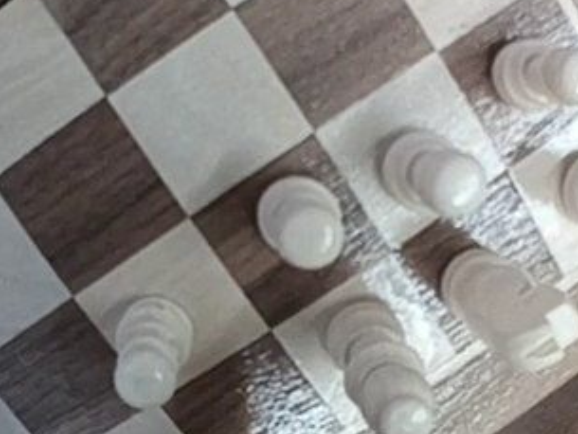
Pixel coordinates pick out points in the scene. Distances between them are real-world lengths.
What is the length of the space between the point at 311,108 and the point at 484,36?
40 mm

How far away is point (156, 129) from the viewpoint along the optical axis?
12.5cm

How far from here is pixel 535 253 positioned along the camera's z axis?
13.6 cm

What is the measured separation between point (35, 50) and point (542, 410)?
163mm

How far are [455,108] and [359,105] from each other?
0.068 feet

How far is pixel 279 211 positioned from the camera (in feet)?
0.377

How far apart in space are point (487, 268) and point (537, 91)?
0.036 meters

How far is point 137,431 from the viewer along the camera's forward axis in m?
0.137

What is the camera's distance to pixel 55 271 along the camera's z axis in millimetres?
128

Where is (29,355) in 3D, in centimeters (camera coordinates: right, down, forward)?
(-5.7, 3.1, 13.1)

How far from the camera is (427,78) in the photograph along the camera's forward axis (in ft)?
0.417

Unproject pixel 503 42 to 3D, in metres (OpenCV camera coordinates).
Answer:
(0.046, -0.037, 0.127)

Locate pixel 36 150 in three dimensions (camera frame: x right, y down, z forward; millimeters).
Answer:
(-52, -13, 123)

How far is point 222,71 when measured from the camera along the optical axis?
123 millimetres

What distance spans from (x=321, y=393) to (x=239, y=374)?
0.019 m

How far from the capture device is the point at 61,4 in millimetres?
118

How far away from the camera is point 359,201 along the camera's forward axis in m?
0.131

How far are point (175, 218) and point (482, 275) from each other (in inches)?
2.44
